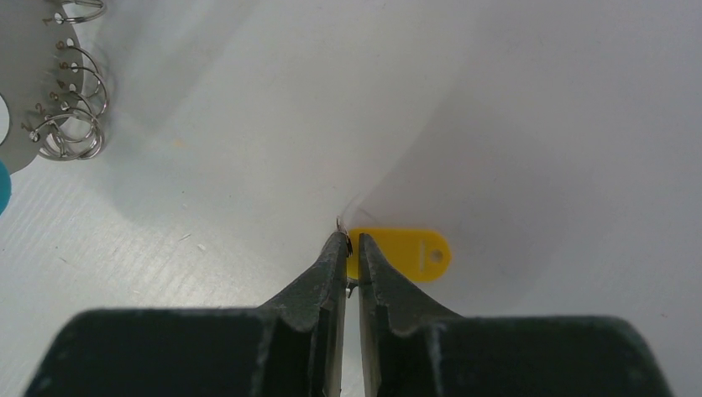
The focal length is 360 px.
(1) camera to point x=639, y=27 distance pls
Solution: The camera is 0.154 metres from point x=639, y=27.
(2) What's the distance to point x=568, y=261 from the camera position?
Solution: Roughly 0.153 metres from the viewpoint.
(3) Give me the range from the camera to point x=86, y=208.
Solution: Point x=86, y=208 sits about 0.159 metres away.
